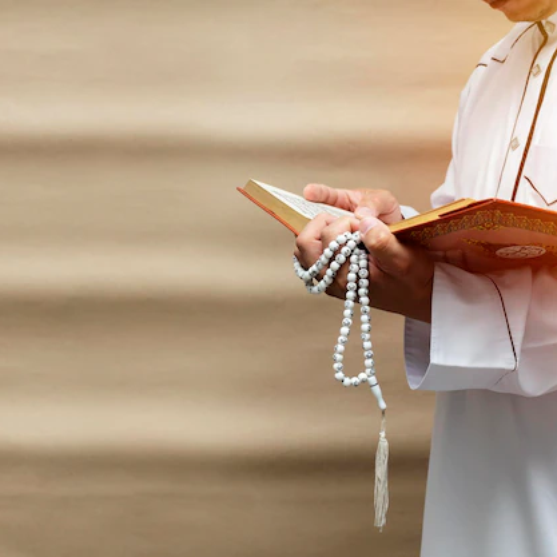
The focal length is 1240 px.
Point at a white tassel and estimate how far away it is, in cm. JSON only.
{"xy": [382, 476], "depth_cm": 117.5}
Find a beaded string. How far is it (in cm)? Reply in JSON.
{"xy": [369, 363], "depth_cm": 111.5}
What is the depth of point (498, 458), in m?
1.245
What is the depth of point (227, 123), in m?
1.587
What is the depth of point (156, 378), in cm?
161.7
